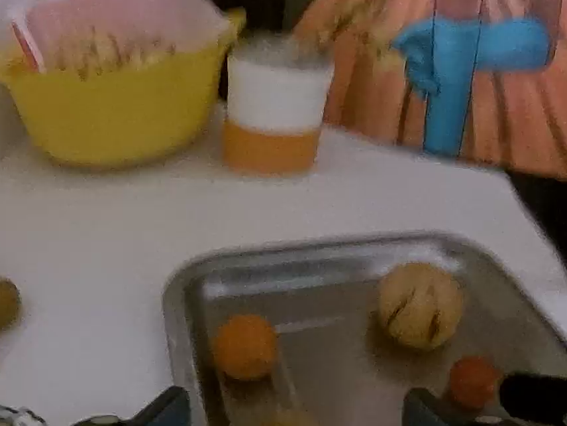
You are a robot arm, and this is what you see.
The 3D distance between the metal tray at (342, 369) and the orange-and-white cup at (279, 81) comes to 0.21 m.
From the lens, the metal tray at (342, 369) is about 0.24 m away.
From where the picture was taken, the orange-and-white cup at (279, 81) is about 0.34 m away.
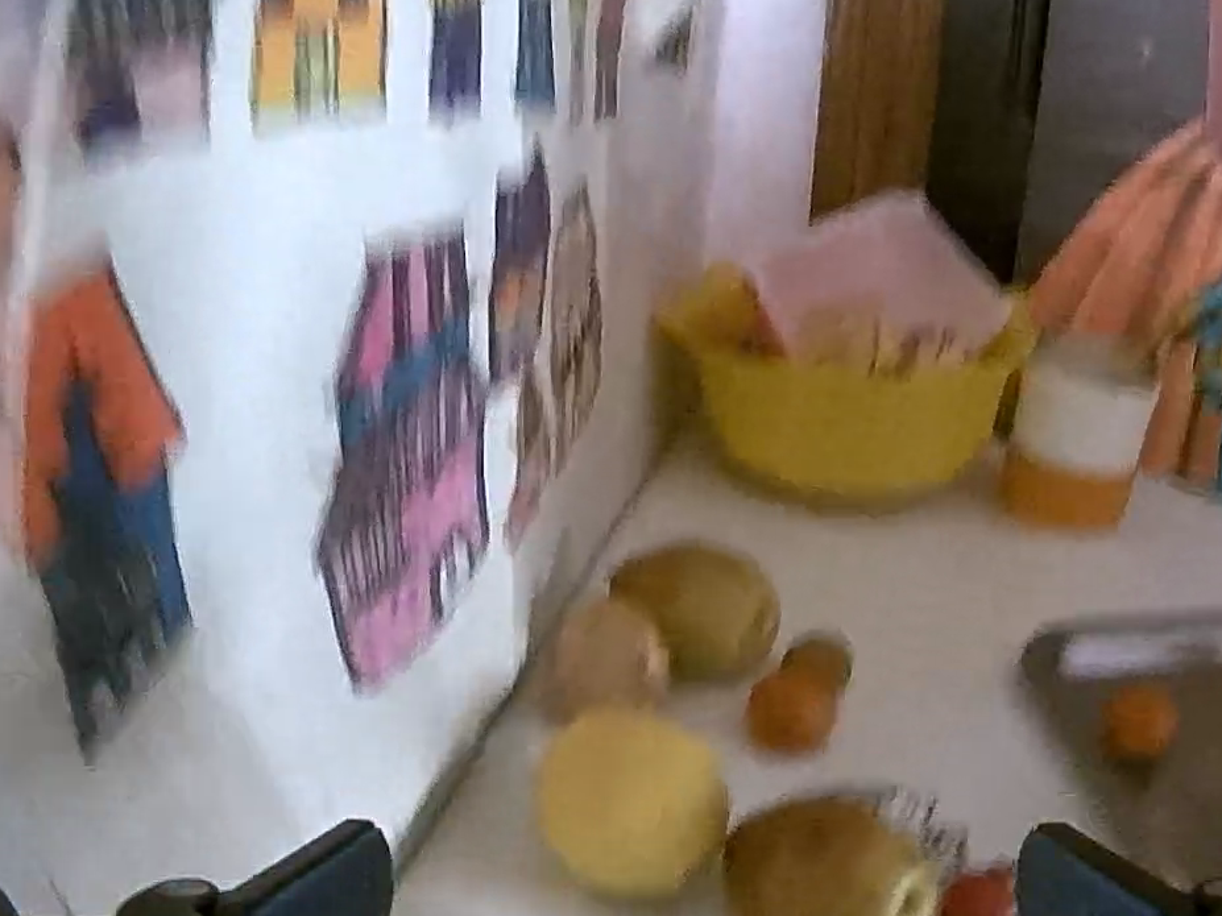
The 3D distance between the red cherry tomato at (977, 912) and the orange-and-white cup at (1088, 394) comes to 0.33 m.
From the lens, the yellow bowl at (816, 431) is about 0.50 m away.
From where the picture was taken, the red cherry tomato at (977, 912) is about 0.27 m away.
